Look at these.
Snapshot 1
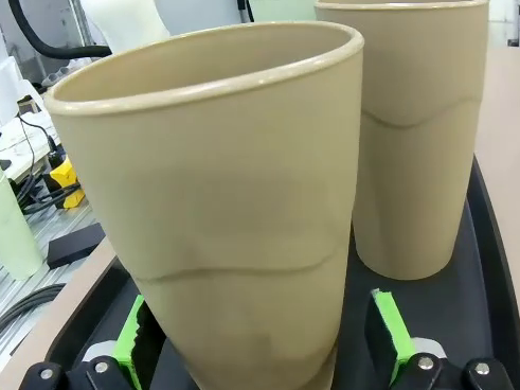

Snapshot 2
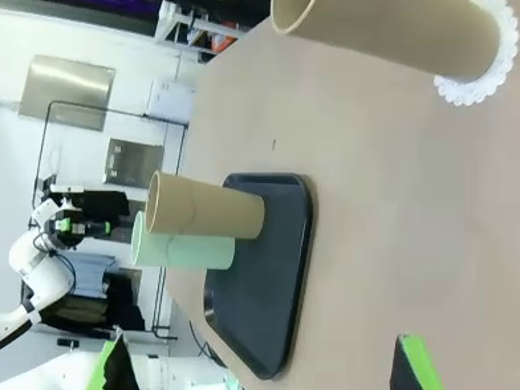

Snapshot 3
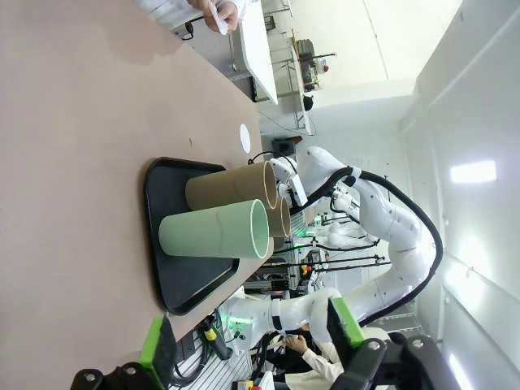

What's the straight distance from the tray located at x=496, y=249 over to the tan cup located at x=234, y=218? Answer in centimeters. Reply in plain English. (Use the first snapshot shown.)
The distance separating the tray located at x=496, y=249 and the tan cup located at x=234, y=218 is roughly 19.4 cm.
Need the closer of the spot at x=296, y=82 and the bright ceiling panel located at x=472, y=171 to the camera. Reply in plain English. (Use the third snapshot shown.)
Comparing the spot at x=296, y=82 with the bright ceiling panel located at x=472, y=171, the nearer to the camera is the bright ceiling panel located at x=472, y=171.
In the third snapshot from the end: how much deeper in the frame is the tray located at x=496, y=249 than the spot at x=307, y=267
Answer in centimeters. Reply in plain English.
The range offset of the tray located at x=496, y=249 beyond the spot at x=307, y=267 is 10.2 cm.
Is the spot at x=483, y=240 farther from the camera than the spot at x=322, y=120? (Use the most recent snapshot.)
No
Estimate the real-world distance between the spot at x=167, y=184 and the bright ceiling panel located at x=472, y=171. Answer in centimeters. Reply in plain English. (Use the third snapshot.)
The distance from the spot at x=167, y=184 to the bright ceiling panel located at x=472, y=171 is 319.0 cm.
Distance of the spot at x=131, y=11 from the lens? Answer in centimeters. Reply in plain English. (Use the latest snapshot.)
Along the camera's viewing axis, the spot at x=131, y=11 is 39.1 cm out.
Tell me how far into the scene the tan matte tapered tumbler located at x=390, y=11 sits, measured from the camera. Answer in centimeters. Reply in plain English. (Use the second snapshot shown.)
The tan matte tapered tumbler located at x=390, y=11 has a depth from the camera of 28.2 cm.
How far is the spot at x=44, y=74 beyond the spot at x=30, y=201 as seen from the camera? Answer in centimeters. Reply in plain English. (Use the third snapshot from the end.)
With the spot at x=30, y=201 set to zero depth, the spot at x=44, y=74 sits at 220.7 cm.
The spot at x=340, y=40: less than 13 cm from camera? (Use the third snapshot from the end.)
Yes
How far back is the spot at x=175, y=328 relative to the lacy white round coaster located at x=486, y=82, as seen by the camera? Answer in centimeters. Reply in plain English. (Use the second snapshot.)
The distance from the camera to the spot at x=175, y=328 exceeds that to the lacy white round coaster located at x=486, y=82 by 398.4 cm.
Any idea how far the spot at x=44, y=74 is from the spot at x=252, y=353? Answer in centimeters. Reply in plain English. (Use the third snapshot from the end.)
The direct distance between the spot at x=44, y=74 and the spot at x=252, y=353 works out to 352.2 cm.
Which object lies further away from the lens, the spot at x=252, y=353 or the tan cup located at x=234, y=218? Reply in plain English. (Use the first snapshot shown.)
Ranking the spot at x=252, y=353 and the tan cup located at x=234, y=218 by depth, the farther comes out as the spot at x=252, y=353.
